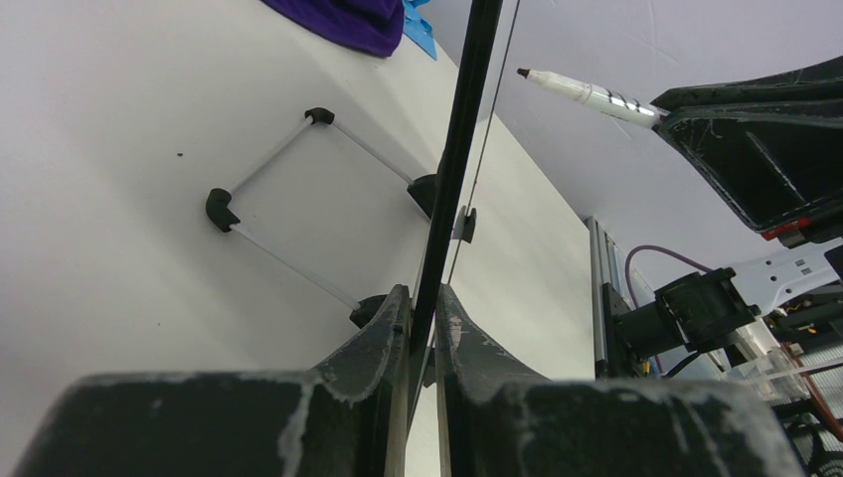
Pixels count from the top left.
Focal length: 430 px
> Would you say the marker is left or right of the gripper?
Right.
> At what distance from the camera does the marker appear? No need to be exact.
Approximately 19 centimetres.
